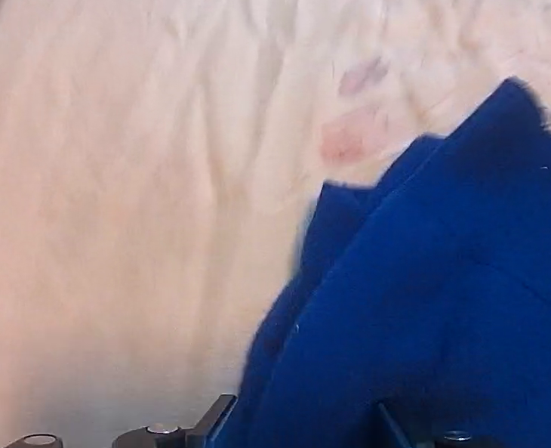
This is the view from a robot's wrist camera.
what depth is the spot at x=318, y=167 at
(A) 8.5 inches (B) 5.5 inches

A

In terms of distance to the camera, which is greater: the spot at x=526, y=224 or the spot at x=281, y=71?
(A) the spot at x=526, y=224 (B) the spot at x=281, y=71

B

Depth to the spot at x=157, y=54, please.
(A) 45.7 inches (B) 10.3 inches (C) 16.9 inches (D) 27.8 inches

B

Camera-to-spot at x=30, y=140 range?
(A) 17.6 inches (B) 10.0 inches

B

I'd like to know the distance between the spot at x=318, y=167 and the spot at x=157, y=54.
(A) 2.6 inches (B) 1.7 inches (C) 4.2 inches

C

